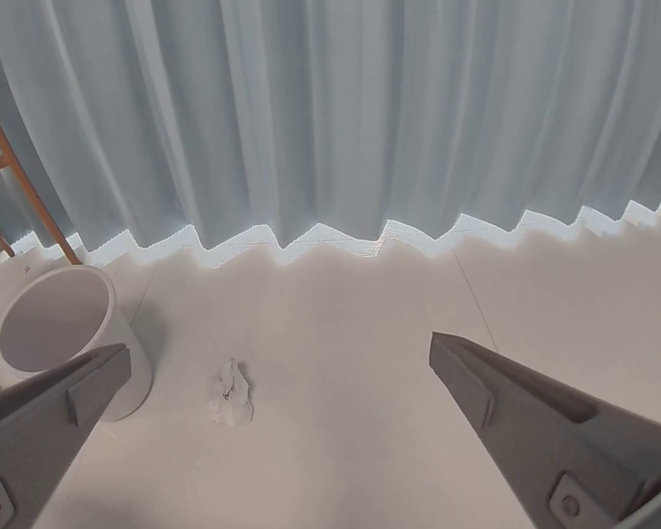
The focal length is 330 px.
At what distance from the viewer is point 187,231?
3.005 feet

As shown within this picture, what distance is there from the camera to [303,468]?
1.719ft

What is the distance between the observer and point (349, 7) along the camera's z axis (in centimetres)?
45.3

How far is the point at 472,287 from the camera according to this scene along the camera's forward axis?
2.570ft

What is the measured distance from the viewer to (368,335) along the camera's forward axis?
70.6cm

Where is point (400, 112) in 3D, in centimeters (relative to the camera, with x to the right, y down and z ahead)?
(15.4, -30.7, 62.6)

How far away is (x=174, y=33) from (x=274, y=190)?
406mm

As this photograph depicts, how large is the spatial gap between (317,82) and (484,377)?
62.6cm

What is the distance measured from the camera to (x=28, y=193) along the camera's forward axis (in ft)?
1.986

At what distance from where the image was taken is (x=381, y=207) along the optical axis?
2.557 feet

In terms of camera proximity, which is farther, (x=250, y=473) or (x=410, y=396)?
(x=410, y=396)

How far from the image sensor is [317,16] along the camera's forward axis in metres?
0.467

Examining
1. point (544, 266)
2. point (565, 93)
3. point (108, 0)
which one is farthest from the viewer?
point (544, 266)

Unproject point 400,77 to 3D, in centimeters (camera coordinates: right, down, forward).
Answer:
(14.6, -35.3, 56.3)

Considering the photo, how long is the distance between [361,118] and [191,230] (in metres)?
0.614

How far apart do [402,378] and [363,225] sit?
1.235 feet

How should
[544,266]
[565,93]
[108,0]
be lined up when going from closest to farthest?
[108,0] → [565,93] → [544,266]

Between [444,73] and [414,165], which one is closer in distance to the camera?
[444,73]

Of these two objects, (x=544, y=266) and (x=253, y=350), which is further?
(x=544, y=266)

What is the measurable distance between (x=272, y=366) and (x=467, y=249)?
58.1 centimetres

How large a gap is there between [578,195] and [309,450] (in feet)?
3.038

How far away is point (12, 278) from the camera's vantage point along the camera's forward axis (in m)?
0.760

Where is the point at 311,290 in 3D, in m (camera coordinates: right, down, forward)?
(-0.044, 0.063, 0.787)
